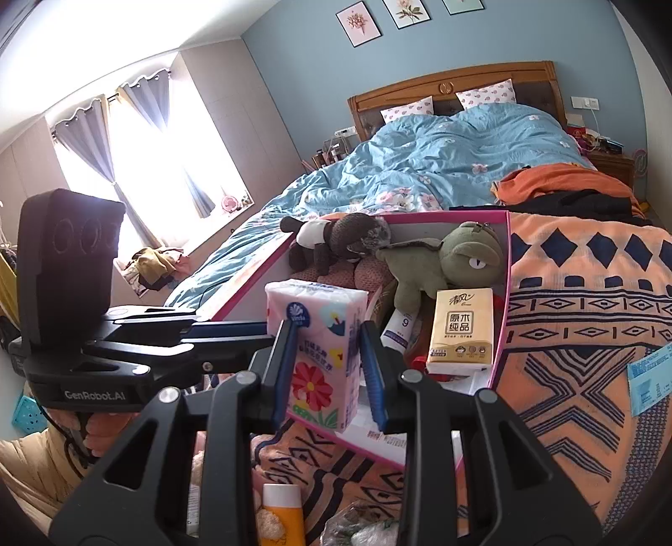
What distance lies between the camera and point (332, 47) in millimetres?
1721

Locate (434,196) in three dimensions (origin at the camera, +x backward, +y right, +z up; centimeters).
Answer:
(-75.9, 35.1, 21.5)

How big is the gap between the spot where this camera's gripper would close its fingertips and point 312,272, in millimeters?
248

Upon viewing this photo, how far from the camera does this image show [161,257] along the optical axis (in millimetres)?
1873

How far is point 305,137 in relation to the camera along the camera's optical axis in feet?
8.64

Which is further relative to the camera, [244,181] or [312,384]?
[244,181]

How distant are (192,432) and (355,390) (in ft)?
0.29

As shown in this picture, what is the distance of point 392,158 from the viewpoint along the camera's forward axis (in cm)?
129.4

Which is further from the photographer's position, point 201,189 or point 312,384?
point 201,189

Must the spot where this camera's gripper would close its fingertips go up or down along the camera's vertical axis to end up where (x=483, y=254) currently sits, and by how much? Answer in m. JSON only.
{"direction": "up", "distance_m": 0.044}

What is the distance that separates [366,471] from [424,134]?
1.71 metres

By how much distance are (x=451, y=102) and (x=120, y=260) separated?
3003mm

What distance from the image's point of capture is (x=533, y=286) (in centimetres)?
24.0

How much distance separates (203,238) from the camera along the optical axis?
2.25 metres

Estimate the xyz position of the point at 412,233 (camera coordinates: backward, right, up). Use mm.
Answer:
(-296, 103, 36)

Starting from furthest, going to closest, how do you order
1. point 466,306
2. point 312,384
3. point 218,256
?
point 218,256 → point 466,306 → point 312,384

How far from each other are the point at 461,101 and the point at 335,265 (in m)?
1.77

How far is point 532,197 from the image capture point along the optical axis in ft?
1.62

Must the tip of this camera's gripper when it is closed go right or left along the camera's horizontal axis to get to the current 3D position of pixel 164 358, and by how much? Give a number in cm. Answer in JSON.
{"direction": "left", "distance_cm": 6.9}

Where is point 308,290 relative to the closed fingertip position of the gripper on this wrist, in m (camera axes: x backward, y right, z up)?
(0.002, -0.009, 0.024)

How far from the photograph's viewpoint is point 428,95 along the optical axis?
5.020ft

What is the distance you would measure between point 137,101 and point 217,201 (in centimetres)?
148.6

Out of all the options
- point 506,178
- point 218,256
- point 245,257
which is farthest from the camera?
point 218,256

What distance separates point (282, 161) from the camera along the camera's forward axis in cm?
269.6

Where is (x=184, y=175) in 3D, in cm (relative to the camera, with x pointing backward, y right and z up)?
(-217.6, -138.8, 87.3)

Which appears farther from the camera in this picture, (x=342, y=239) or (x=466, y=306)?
(x=342, y=239)

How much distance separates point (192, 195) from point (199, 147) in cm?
50.2
